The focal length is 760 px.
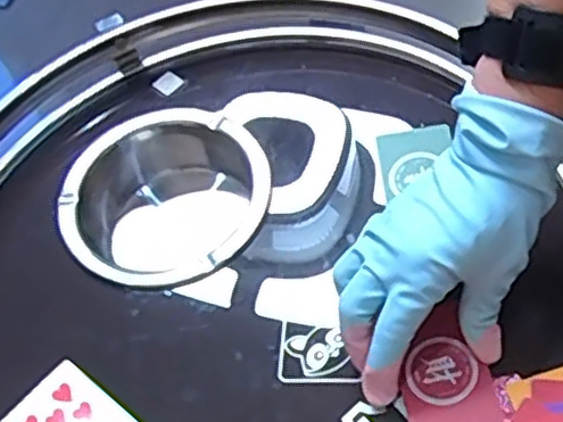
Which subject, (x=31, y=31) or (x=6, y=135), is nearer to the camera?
(x=6, y=135)

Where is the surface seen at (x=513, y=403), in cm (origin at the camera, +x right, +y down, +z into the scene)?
(13.3, 11.0, 41.3)

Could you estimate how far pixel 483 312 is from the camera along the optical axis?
0.42 m

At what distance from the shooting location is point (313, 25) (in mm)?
597

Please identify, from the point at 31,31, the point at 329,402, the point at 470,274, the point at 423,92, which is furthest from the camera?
the point at 31,31

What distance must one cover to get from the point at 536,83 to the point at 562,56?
18 mm

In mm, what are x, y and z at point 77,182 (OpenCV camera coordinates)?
(-141, -18, 567)

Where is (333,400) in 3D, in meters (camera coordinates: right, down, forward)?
(0.031, 0.114, 0.446)

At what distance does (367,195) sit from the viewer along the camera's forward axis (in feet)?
7.17

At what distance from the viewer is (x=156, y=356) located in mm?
484

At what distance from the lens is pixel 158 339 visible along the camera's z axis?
19.28 inches

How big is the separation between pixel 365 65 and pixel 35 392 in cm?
32.1

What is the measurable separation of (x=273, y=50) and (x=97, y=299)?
0.783 feet

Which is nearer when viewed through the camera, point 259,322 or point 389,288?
point 389,288

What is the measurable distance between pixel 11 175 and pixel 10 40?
988 mm

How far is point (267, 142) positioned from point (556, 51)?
1.72 m

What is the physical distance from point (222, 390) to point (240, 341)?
34 mm

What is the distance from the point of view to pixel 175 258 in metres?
0.73

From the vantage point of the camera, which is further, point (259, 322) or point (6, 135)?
point (6, 135)

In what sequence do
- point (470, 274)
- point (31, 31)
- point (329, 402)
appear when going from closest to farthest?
1. point (470, 274)
2. point (329, 402)
3. point (31, 31)

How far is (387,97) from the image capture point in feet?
1.88

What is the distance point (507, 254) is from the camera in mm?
397

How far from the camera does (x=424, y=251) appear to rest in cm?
39.4
